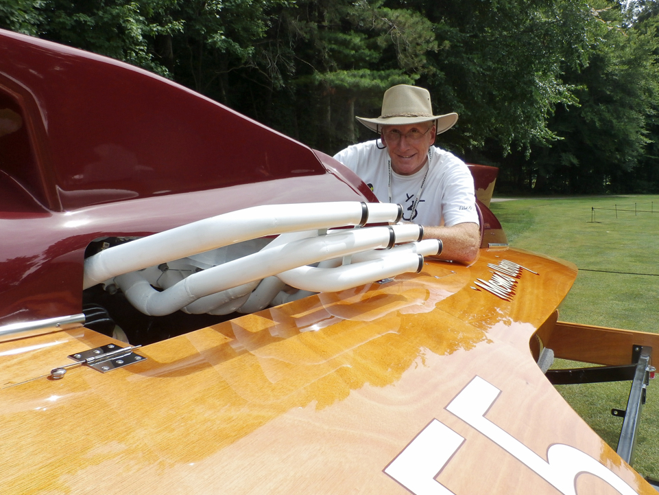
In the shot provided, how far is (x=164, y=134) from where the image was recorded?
136 cm

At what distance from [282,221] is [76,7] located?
8350mm

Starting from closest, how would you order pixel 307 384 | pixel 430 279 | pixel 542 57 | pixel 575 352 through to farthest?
pixel 307 384
pixel 430 279
pixel 575 352
pixel 542 57

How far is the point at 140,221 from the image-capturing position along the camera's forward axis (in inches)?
49.4

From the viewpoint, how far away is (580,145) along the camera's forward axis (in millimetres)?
30599

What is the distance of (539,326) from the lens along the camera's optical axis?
1.52 m

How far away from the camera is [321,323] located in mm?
1232

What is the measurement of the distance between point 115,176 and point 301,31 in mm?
10602

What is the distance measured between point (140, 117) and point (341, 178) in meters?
0.72

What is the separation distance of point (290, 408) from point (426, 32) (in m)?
11.4

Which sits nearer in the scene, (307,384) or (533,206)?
(307,384)

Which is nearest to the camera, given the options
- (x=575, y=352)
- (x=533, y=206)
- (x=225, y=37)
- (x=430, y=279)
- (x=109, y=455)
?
(x=109, y=455)

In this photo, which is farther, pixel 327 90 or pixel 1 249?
pixel 327 90

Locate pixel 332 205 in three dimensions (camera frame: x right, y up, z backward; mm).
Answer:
(8, 94, -1163)

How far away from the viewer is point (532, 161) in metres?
30.4

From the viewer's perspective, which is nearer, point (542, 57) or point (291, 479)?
point (291, 479)

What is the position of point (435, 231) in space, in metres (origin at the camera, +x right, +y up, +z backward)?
(0.42, 0.07, -2.07)

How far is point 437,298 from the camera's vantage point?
1558mm

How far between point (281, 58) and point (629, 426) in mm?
10927

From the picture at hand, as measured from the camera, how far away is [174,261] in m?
1.42

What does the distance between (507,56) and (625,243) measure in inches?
230

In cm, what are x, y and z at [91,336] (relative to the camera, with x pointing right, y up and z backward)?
(-47, -18, -101)

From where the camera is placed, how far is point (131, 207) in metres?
1.29
